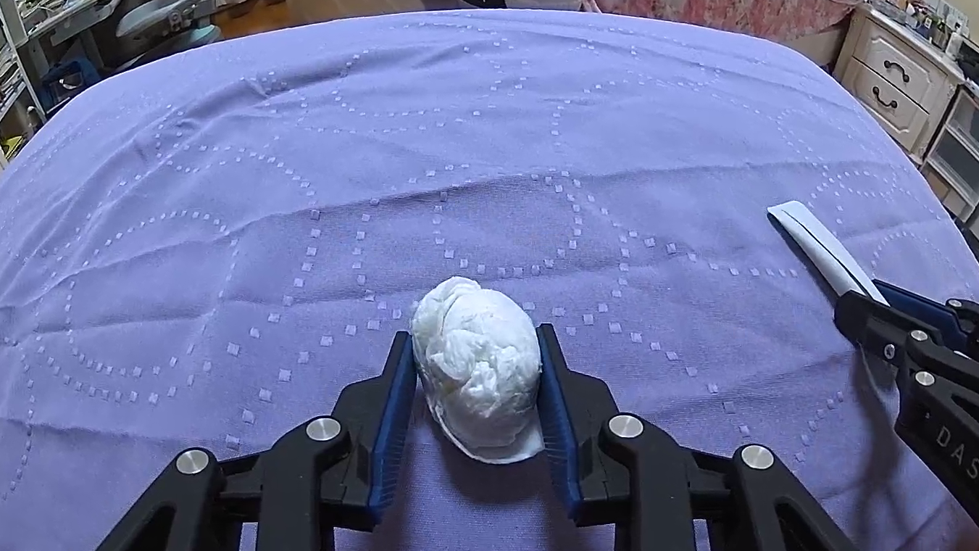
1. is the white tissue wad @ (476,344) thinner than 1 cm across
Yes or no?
No.
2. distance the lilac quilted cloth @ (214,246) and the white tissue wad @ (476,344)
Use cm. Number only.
12.7
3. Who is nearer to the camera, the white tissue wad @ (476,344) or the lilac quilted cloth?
white tissue wad
